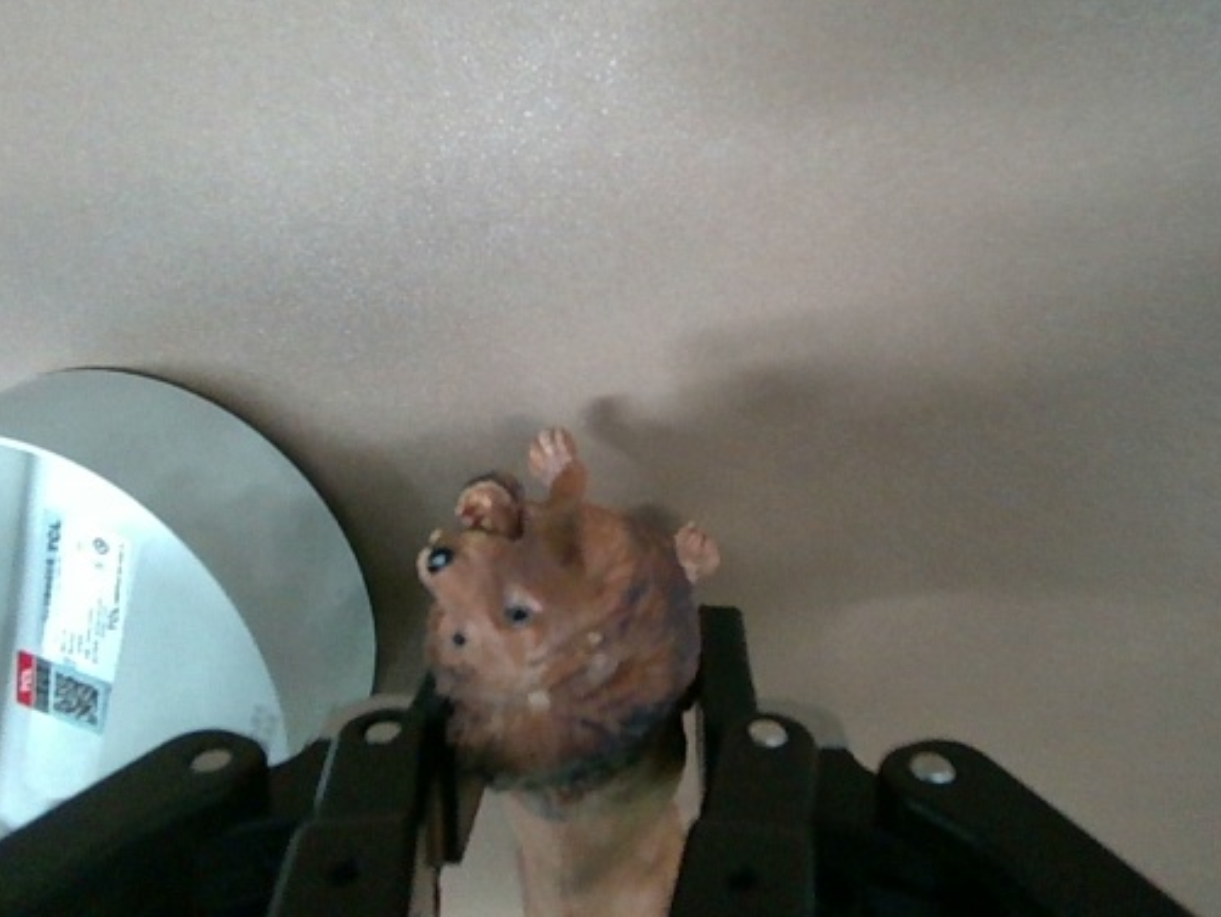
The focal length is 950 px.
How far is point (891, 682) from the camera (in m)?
0.20
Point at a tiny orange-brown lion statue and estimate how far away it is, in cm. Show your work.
Location: (565, 614)
Endpoints: (429, 659), (686, 689)
Span in pixels = sqrt((686 - 429)**2 + (689 - 659)**2) = 259 px
Real span ~ 3.2 cm
Depth = focal length * real span / span in pixels = 950 * 3.2 / 259 = 11.7 cm
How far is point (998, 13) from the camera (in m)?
0.16
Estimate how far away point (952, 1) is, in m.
0.16
